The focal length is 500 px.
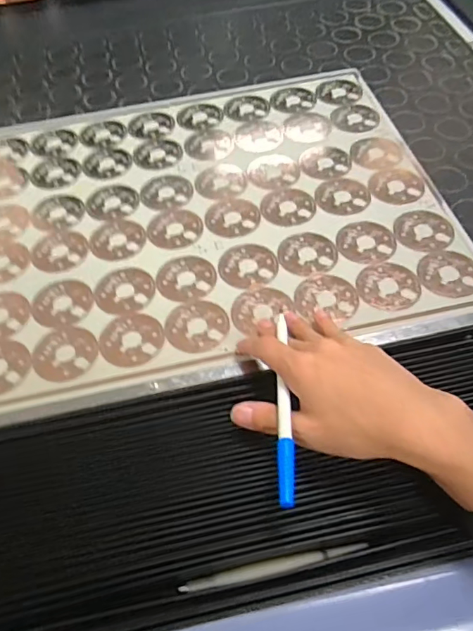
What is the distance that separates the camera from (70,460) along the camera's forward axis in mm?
376

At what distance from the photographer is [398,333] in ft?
1.439

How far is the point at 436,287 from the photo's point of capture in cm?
47.1

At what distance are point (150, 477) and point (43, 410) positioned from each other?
0.355 ft

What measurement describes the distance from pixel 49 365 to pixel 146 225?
185 mm

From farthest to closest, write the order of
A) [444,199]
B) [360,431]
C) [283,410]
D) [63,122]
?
1. [63,122]
2. [444,199]
3. [283,410]
4. [360,431]

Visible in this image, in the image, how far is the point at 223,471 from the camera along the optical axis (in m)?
0.370

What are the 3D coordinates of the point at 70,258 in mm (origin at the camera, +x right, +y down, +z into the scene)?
(-169, -55, 513)

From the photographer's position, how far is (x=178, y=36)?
784mm

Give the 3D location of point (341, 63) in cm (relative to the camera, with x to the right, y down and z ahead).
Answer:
(13.9, -33.2, 71.5)

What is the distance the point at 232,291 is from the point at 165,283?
2.60 inches

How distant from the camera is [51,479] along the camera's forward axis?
0.367 meters

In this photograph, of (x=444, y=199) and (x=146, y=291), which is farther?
(x=444, y=199)

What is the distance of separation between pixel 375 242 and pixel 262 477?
10.55 inches

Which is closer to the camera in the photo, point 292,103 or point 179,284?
point 179,284

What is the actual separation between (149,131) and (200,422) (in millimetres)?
399

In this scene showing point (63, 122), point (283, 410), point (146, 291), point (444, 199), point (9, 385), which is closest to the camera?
point (283, 410)

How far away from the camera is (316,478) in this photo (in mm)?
348

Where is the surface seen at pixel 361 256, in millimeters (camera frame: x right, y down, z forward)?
(121, -55, 496)

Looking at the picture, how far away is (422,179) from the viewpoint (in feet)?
1.832

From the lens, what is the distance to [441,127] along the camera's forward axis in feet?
1.995

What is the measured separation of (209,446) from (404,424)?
0.503 ft

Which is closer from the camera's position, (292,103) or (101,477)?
(101,477)
